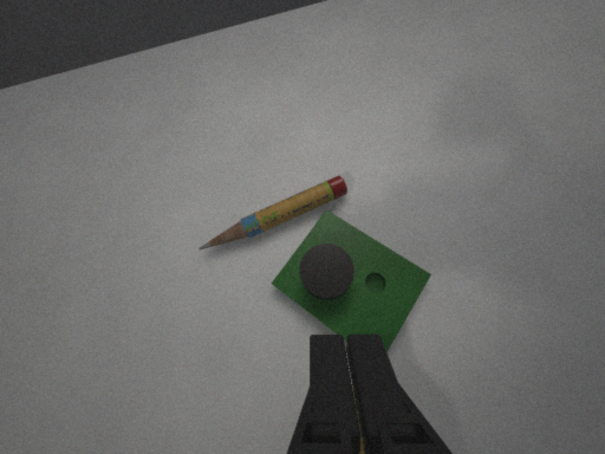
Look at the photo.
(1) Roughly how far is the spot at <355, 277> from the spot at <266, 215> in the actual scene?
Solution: About 6.9 cm
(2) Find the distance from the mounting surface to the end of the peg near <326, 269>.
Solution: About 1.6 cm
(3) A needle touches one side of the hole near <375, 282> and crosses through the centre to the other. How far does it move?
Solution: About 1.2 cm
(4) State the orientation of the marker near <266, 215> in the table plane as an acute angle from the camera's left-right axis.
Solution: About 24 deg
